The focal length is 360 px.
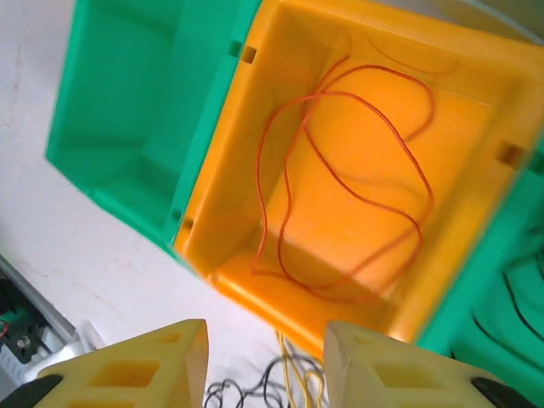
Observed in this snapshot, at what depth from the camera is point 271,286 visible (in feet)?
0.745

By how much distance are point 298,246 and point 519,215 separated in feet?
0.454

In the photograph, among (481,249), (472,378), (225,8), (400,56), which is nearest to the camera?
(472,378)

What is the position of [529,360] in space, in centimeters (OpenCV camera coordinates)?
(13.9, 8.4, 19.7)

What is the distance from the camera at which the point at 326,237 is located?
237 millimetres

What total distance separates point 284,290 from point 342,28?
14.9 cm

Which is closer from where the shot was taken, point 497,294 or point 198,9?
point 497,294

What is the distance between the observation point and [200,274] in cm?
21.9

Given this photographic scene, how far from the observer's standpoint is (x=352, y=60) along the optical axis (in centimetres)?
21.3

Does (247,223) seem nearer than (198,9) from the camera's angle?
Yes

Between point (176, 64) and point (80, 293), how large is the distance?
0.245 metres

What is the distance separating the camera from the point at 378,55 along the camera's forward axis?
0.596 feet

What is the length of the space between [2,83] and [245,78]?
1.148ft

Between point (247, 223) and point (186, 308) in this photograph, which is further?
point (186, 308)

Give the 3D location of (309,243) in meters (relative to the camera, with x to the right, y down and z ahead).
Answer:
(0.025, 0.026, 0.242)

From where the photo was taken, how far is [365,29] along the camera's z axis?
0.474 ft

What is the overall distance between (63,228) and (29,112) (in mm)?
123

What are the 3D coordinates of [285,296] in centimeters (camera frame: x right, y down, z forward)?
(0.8, 5.7, 22.2)

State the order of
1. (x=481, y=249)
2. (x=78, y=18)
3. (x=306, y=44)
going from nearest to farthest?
1. (x=481, y=249)
2. (x=306, y=44)
3. (x=78, y=18)

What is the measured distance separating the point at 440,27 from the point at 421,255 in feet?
0.337

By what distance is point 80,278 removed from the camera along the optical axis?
355 millimetres

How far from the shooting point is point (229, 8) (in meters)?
0.248

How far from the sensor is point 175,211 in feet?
0.632
